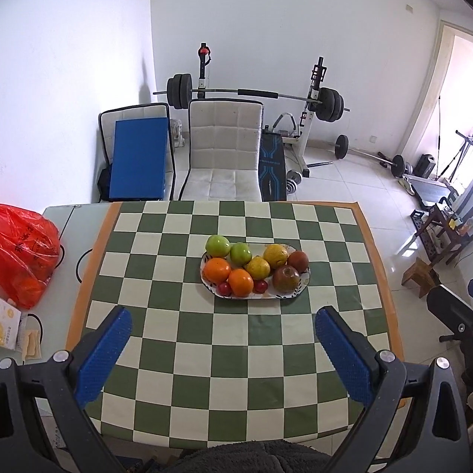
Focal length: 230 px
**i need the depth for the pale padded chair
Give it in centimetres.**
120.3

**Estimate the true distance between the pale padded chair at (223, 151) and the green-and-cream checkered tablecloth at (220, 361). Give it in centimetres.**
106.9

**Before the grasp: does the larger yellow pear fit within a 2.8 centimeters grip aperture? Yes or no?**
no

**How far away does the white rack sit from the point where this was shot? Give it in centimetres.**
184.4

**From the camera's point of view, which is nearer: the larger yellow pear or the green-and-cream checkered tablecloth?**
green-and-cream checkered tablecloth

